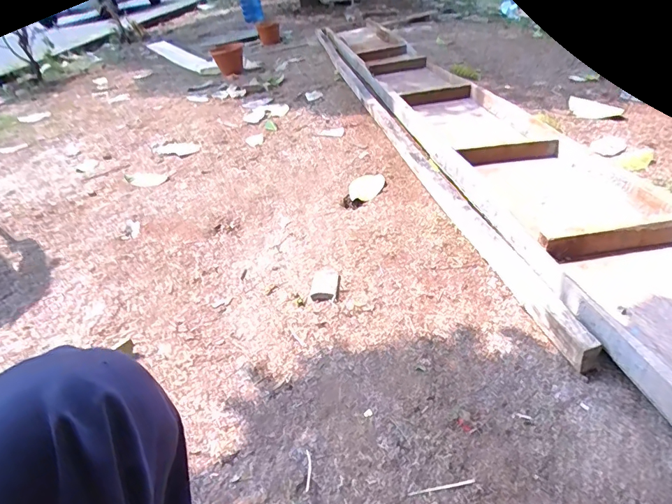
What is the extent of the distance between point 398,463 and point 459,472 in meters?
0.087

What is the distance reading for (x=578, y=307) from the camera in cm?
76.4

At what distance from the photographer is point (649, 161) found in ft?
4.200

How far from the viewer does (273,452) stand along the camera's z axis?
670 mm

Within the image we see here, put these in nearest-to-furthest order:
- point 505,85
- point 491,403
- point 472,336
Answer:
1. point 491,403
2. point 472,336
3. point 505,85

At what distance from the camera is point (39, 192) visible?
5.286 feet

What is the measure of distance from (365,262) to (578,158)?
30.57 inches

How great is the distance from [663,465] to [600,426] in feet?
0.270

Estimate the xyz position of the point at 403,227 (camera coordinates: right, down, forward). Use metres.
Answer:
(0.180, -0.066, 1.141)

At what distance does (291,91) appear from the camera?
232.0 cm

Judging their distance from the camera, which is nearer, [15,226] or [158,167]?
[15,226]

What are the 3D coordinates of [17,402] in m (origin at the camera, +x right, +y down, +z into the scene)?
(-0.191, 0.090, 0.256)

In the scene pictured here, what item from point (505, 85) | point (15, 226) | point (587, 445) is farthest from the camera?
point (505, 85)

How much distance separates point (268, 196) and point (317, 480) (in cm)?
93.6

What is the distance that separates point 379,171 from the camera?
1.425 meters

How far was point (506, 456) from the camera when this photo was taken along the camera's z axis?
0.627m

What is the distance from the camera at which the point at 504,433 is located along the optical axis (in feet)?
2.155

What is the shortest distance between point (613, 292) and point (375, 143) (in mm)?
1014

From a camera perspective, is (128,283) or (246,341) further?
(128,283)

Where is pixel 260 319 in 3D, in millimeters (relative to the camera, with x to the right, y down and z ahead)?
(-164, 147, 931)

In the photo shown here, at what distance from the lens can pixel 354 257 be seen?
1.062 meters

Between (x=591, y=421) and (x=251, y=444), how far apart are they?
0.531 meters
